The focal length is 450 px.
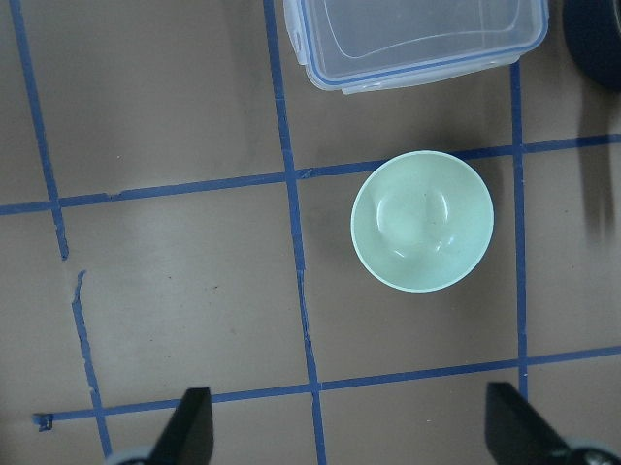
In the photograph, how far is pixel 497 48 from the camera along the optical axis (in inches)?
14.79

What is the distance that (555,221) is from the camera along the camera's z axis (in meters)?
0.486

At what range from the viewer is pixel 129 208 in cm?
47.2

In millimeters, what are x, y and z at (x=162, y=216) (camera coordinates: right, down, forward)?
(-158, -17, 474)

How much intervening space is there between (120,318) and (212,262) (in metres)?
0.120

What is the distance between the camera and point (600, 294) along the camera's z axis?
1.649ft

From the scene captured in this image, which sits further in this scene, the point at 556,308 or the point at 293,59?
the point at 556,308

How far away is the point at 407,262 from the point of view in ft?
1.547

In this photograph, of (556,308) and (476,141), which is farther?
(556,308)

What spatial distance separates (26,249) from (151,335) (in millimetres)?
160

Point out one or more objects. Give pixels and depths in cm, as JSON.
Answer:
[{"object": "green bowl", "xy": [423, 220], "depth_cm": 47.7}]

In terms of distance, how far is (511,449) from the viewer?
126 millimetres

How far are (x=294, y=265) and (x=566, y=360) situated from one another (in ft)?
1.087

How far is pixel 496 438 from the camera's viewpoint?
0.137 meters

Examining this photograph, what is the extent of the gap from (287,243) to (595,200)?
0.333 metres

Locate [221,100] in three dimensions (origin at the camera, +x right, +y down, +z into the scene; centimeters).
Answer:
(-9.1, -13.3, 45.4)

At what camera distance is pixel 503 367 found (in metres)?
0.516

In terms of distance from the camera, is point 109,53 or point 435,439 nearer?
point 109,53
